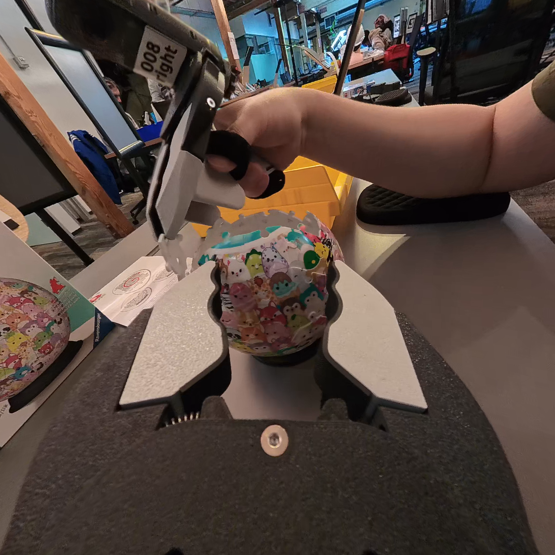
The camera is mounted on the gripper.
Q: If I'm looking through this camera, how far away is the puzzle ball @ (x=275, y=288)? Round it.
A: I'd estimate 0.14m.
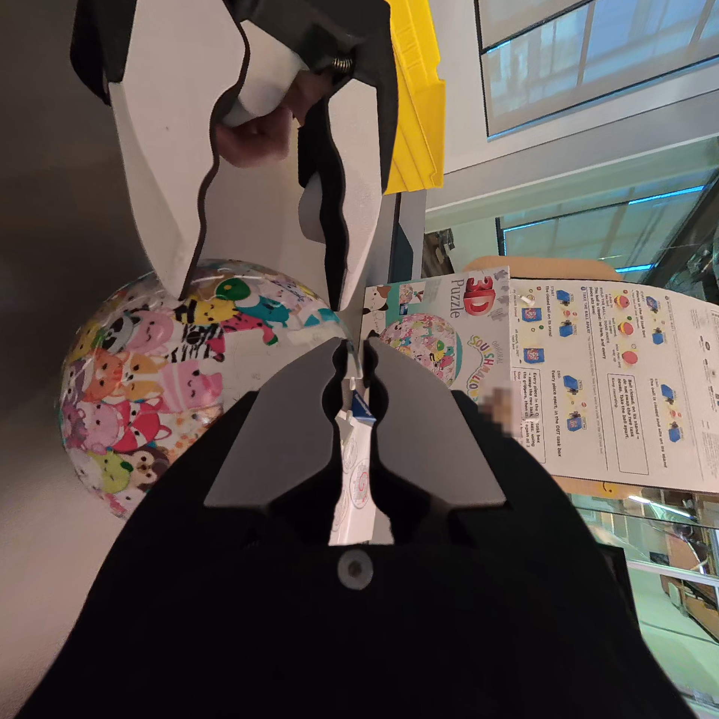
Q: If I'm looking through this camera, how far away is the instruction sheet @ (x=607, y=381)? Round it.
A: I'd estimate 0.41m.
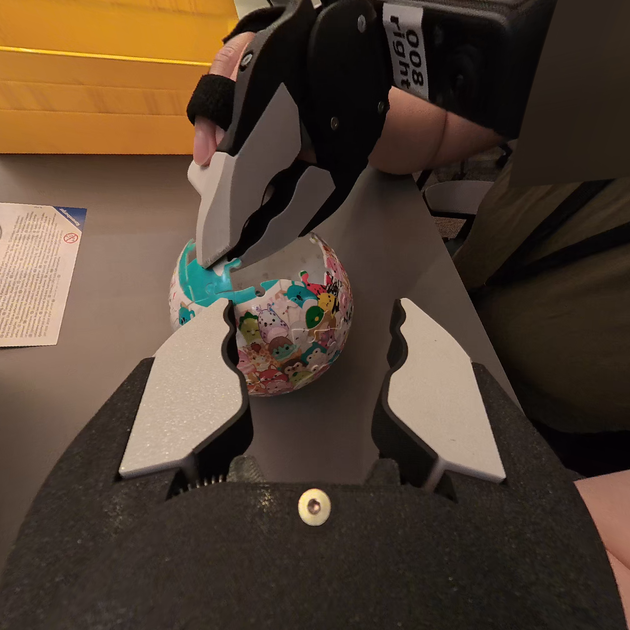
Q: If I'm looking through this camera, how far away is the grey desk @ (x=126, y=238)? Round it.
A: I'd estimate 0.28m.
